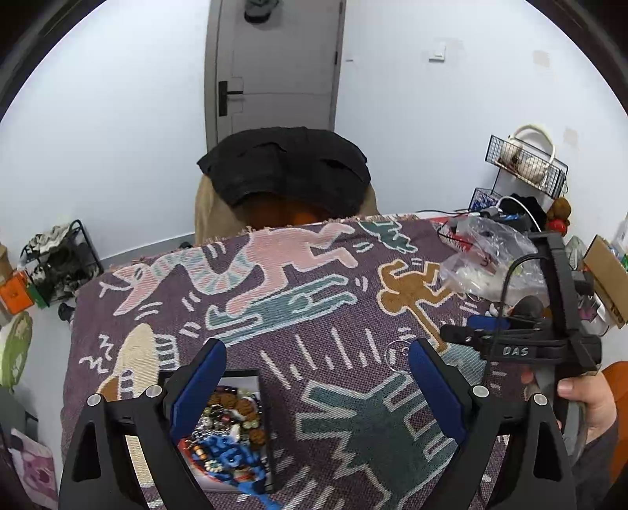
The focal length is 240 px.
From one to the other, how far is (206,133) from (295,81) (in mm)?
668

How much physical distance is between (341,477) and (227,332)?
0.737ft

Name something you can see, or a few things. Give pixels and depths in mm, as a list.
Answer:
- black box (232, 432): 180 mm

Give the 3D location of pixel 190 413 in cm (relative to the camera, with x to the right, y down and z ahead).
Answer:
(-4.7, 5.2, 7.0)

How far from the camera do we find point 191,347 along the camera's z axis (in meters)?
0.273

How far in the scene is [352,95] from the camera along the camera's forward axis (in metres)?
1.241

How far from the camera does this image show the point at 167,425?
5.6 centimetres

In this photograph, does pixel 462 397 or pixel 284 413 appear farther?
pixel 284 413

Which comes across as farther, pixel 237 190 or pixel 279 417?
pixel 237 190

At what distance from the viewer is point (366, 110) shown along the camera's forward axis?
1.186m

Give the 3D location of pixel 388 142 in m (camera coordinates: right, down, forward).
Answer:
(0.394, -0.707, 1.132)

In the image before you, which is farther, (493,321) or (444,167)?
(444,167)

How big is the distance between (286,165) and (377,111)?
35.90 inches

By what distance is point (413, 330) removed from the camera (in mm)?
321

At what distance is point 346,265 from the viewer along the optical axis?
1.380 ft

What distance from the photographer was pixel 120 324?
0.276 m

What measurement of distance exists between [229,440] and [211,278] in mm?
261

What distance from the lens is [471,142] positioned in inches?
27.66
